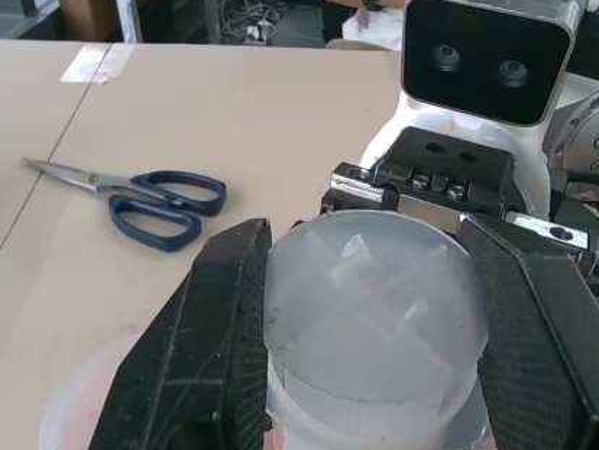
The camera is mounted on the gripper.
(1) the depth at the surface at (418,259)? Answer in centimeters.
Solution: 10.0 cm.
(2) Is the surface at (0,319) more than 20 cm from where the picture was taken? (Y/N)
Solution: Y.
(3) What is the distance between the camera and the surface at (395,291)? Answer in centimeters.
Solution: 9.6 cm.
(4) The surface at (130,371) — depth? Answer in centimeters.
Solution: 6.7 cm.
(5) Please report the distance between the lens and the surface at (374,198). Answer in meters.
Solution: 0.148 m.
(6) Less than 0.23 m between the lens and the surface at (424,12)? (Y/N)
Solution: Y.
